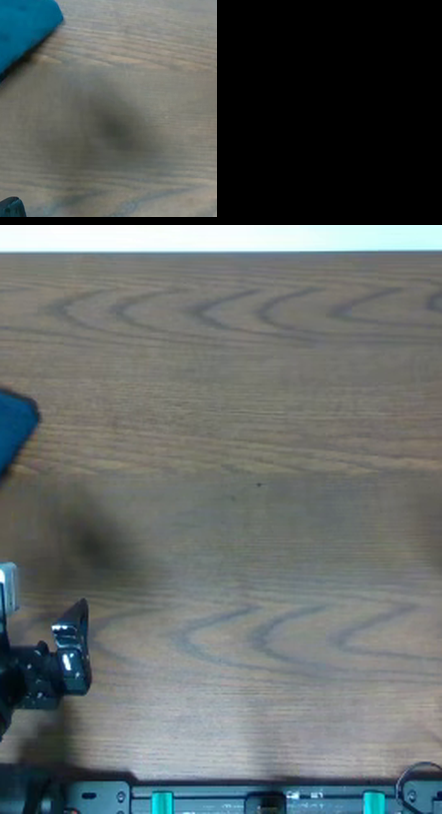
Q1. Which one is more in the foreground, point (155, 171) or the counter near (207, 55)? Answer in JSON.
A1. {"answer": "point (155, 171)"}

Q2. Let me know the depth of point (125, 69). (in inches) Roughly is fine. Answer in JSON.
A2. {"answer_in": 15}

Q3. Work out how far point (93, 136) is from the camera's viewpoint. (in inches) Roughly is fine. Answer in JSON.
A3. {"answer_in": 13}

Q4. What is the true 3D distance from the counter near (207, 55) to point (4, 23)? (in inches) Roughly is fine. Answer in JSON.
A4. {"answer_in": 12}

Q5. How far away from the viewer does point (66, 166) sit? (in inches) Roughly is fine. Answer in JSON.
A5. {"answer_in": 12}

Q6. Estimate the distance that separates point (93, 136) and point (66, 166). (in inches) Roughly is fine. Answer in JSON.
A6. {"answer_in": 2}

Q7. What's the depth of point (200, 123) in this frame? (in inches) Roughly is fine. Answer in JSON.
A7. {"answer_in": 14}

